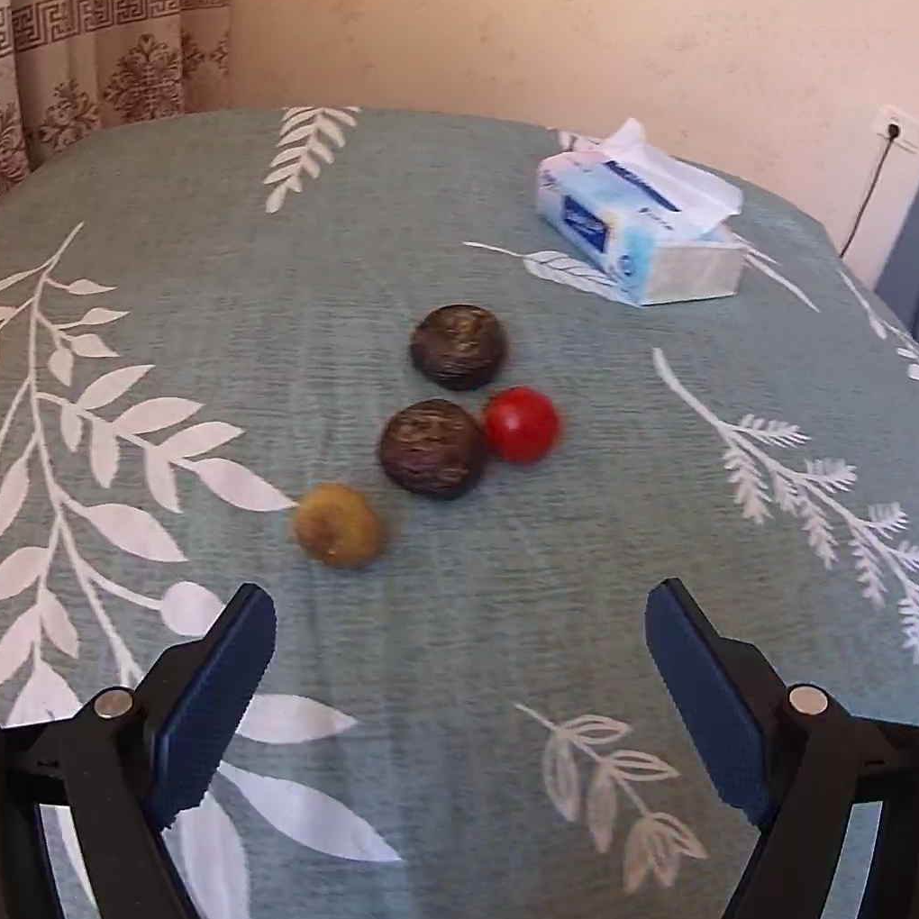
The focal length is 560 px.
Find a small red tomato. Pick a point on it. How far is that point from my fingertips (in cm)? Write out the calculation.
Where the fingertips would meet: at (458, 584), depth ≈ 13.1 cm
Small red tomato: at (522, 425), depth ≈ 20.5 cm
Forward = object depth - fingertip depth = 20.5 - 13.1 = 7.4 cm
Right of the fingertips ≈ 2.3 cm
Down from the fingertips ≈ -4.0 cm
Distance = √(forward² + right² + down²) = √(7.4² + 2.3² + (-4.0)²) = 8.7 cm
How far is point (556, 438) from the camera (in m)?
0.213
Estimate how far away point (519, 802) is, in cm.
13.1
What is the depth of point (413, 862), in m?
0.116
